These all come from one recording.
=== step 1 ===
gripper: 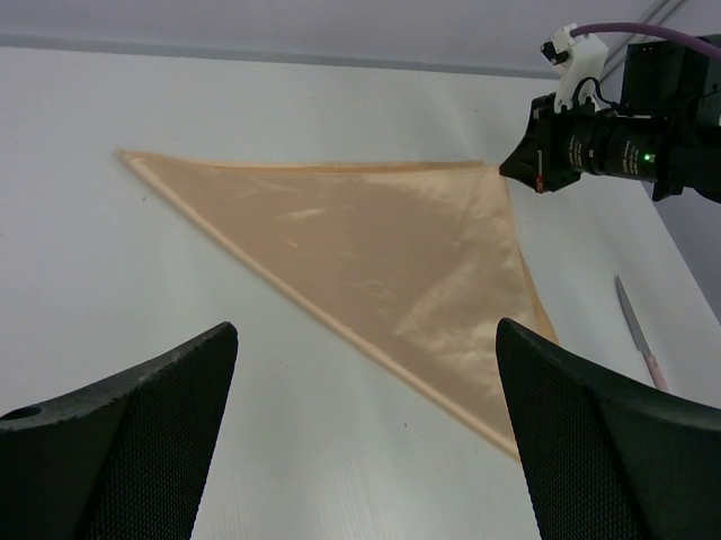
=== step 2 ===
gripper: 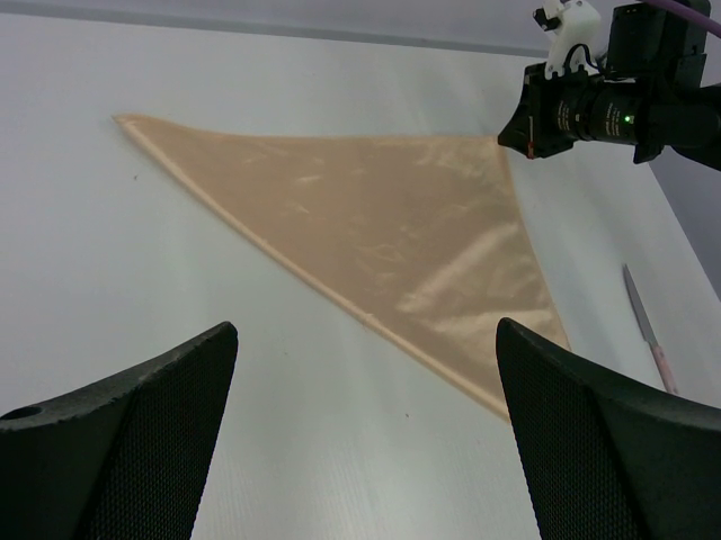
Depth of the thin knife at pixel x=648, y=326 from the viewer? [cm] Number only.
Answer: 59
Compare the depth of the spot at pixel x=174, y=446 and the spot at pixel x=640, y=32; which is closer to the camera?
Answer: spot at pixel x=174, y=446
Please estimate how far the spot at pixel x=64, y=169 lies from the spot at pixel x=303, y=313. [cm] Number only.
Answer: 26
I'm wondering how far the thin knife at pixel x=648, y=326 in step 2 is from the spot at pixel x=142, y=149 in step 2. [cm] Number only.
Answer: 66
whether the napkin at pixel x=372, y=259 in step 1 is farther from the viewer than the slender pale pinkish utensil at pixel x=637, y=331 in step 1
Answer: no
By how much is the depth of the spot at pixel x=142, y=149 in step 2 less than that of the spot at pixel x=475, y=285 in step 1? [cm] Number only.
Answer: 10
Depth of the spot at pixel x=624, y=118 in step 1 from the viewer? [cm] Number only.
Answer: 41
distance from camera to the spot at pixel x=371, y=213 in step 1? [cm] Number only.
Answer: 54
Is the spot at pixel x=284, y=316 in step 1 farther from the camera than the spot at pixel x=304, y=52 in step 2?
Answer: no
